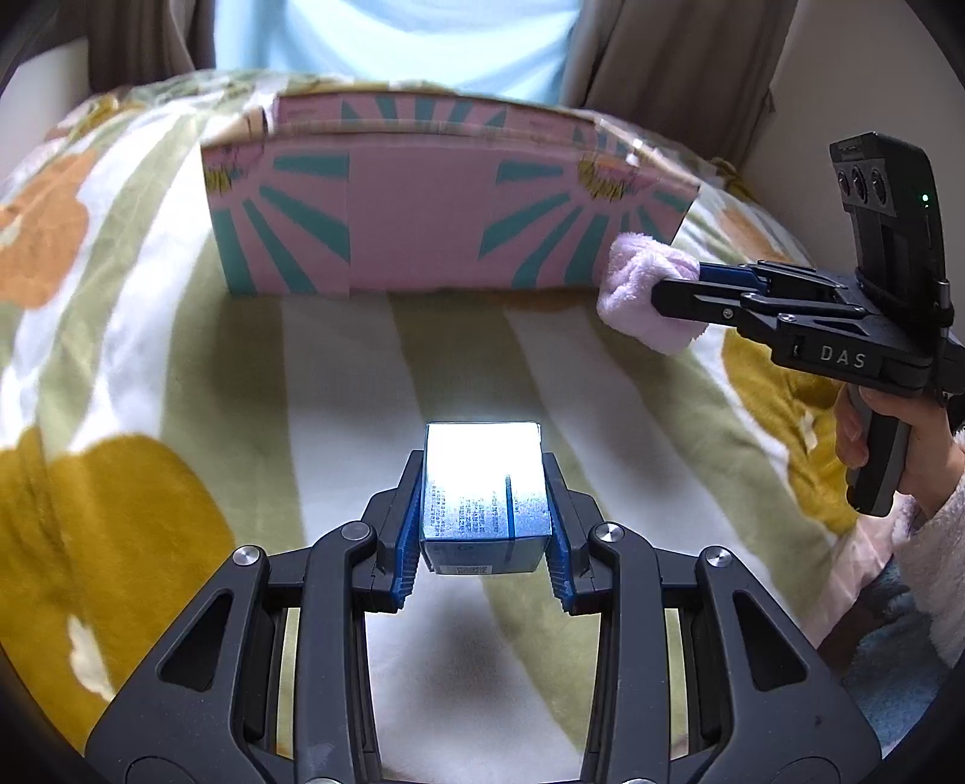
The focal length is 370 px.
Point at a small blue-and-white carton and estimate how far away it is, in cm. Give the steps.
Position in the image: (486, 489)
Opposite edges: (421, 499), (547, 498)
Size in pixels = sqrt((547 - 421)**2 + (499 - 498)**2) = 126 px
Actual size ~ 3.3 cm
Distance from the camera = focal length * actual size / size in pixels = 370 * 3.3 / 126 = 9.7 cm
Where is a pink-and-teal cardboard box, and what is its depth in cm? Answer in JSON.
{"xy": [423, 230], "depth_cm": 19.5}
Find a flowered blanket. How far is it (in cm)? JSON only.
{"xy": [181, 374], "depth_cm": 15.2}
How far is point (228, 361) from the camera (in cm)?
16.7
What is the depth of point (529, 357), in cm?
22.6
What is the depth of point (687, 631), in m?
0.06
